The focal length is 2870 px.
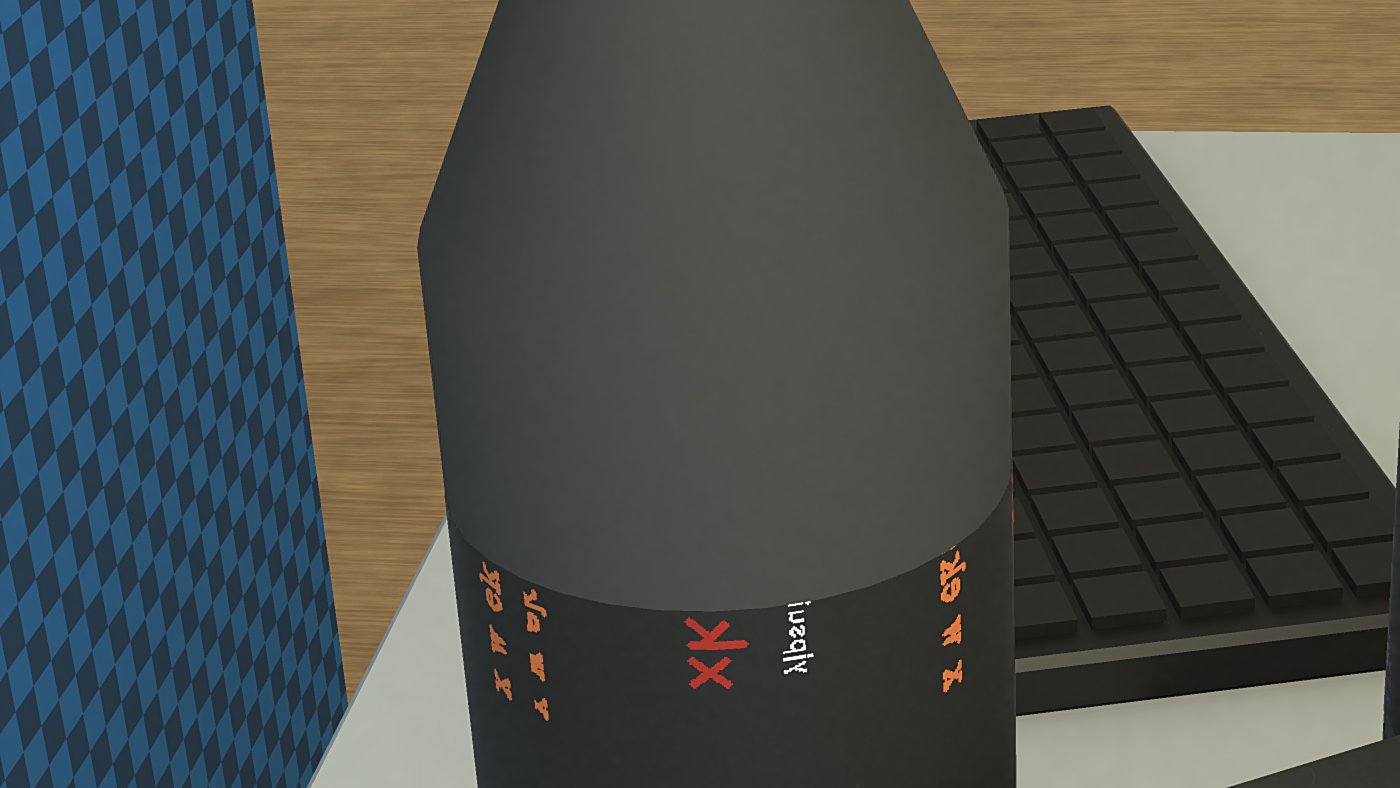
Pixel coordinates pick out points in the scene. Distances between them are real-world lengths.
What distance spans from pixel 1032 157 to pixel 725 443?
496 mm

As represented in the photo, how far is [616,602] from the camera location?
0.354 m

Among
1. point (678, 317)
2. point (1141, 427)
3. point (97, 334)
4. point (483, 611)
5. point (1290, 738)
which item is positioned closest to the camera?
point (678, 317)

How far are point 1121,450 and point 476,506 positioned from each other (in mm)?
323

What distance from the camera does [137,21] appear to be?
0.829 m

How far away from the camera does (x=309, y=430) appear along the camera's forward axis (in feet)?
3.261

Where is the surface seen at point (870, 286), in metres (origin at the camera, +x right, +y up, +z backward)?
(0.020, 0.013, -0.339)

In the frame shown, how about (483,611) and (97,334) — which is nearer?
(483,611)

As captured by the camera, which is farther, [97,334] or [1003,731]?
[97,334]

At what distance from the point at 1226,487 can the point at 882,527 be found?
30.6 centimetres

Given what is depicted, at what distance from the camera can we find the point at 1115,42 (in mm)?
3260

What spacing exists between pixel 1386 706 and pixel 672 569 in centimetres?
20.7

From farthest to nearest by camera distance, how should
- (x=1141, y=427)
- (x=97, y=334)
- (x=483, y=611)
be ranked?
1. (x=97, y=334)
2. (x=1141, y=427)
3. (x=483, y=611)

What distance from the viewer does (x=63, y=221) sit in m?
0.780

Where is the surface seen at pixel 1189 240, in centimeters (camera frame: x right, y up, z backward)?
(13.2, 4.1, -77.2)

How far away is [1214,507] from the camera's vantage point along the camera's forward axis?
63.5 cm

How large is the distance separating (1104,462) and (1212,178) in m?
0.211

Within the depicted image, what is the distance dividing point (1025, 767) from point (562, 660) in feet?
0.776

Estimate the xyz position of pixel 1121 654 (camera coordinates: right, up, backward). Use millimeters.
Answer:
(87, -54, -592)

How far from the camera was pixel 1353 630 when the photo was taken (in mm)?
596

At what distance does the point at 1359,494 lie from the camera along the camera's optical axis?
25.10 inches

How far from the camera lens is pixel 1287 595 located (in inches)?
23.67
